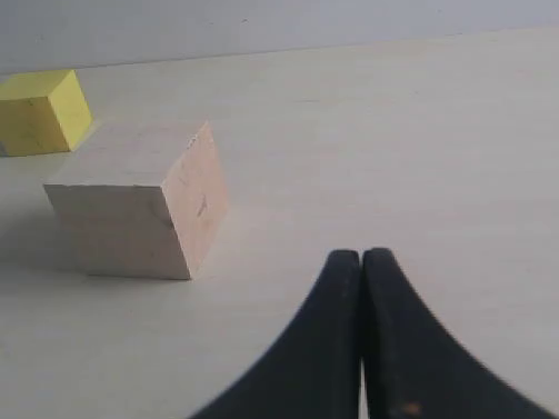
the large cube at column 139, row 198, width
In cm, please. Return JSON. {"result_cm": 11.2}
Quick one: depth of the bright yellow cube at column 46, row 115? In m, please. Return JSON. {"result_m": 0.496}
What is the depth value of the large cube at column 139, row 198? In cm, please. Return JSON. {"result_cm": 32.7}
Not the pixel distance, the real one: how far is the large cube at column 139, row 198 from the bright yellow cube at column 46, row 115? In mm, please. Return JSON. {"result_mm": 232}
